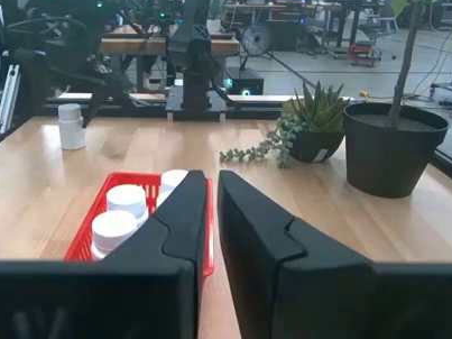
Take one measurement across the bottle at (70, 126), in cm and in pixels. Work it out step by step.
Actual span: about 7.4 cm
Endpoints: (69, 105), (73, 149)
Apparent span = sqrt((73 - 69)^2 + (149 - 105)^2) = 44 px
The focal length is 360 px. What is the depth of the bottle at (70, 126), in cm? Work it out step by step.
Distance from the camera = focal length * actual span / apparent span = 360 * 7.4 / 44 = 60.5 cm
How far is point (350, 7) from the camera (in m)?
4.145
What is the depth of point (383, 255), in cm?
36.4
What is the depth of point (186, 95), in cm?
71.9
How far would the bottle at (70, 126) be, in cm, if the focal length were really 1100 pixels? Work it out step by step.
Distance from the camera = focal length * actual span / apparent span = 1100 * 7.4 / 44 = 185.0 cm
